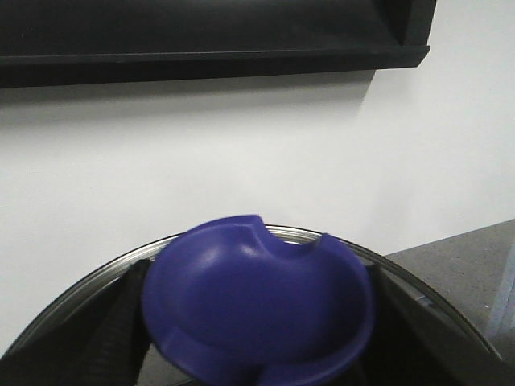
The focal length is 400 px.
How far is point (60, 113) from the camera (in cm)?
36.5
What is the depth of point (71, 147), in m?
0.38
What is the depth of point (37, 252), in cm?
40.2
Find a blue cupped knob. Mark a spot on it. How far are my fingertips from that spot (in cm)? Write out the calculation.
Where the fingertips would meet: pixel (256, 289), depth ≈ 11.6 cm
Blue cupped knob: pixel (247, 307), depth ≈ 10.7 cm
Forward = object depth - fingertip depth = 10.7 - 11.6 = -0.9 cm
Right of the fingertips ≈ -0.2 cm
Down from the fingertips ≈ 0.2 cm
Total distance = √(forward² + right² + down²) = √((-0.9)² + (-0.2)² + 0.2²) = 0.9 cm
